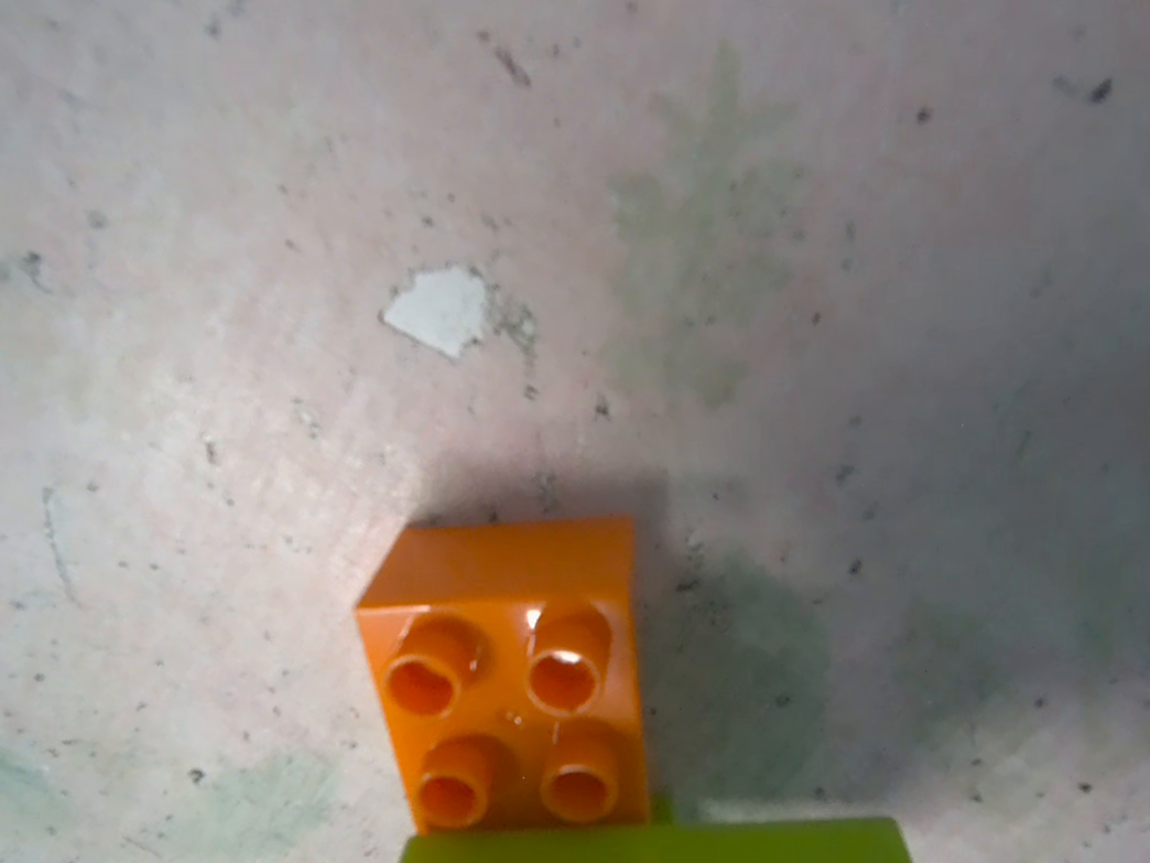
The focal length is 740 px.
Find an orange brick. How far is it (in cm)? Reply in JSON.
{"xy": [497, 610], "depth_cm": 8.3}
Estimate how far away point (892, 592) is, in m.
0.106
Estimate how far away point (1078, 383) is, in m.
0.093
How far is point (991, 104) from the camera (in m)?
0.080
